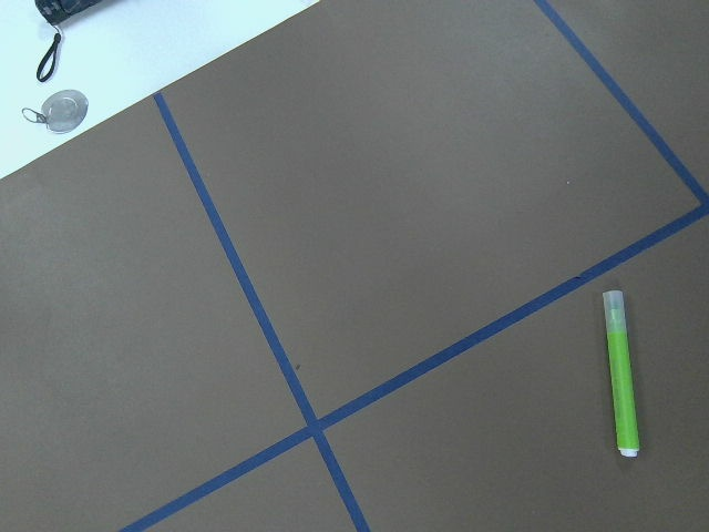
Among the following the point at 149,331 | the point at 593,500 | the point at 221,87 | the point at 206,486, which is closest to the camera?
the point at 593,500

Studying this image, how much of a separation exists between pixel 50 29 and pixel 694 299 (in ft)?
2.892

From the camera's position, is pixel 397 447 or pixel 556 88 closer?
pixel 397 447

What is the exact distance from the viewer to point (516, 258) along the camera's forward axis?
18.43 inches

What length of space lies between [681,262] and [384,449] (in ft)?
1.001

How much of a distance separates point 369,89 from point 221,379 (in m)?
0.326

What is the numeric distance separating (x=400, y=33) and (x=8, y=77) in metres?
0.579

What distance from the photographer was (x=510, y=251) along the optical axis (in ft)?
1.544

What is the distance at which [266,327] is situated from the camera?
0.485 m

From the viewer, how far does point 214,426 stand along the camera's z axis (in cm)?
46.8

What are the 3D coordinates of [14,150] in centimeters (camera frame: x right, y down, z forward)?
(-46.5, -16.2, 70.1)

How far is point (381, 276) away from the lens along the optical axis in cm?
48.2

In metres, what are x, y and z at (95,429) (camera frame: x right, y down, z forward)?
(-0.243, 0.152, 0.483)

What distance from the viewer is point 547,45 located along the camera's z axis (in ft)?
1.698

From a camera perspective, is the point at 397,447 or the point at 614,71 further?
the point at 614,71

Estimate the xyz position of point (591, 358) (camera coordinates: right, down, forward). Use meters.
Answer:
(0.201, 0.077, 0.438)

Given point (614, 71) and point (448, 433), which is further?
point (614, 71)

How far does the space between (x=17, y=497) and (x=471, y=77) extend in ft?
1.957

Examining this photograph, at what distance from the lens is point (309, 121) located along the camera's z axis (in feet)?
1.752

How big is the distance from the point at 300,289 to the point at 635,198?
1.044ft

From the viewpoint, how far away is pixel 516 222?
47.7cm

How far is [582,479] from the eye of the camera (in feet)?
1.364

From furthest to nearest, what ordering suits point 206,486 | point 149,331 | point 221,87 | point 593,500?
point 221,87, point 149,331, point 206,486, point 593,500
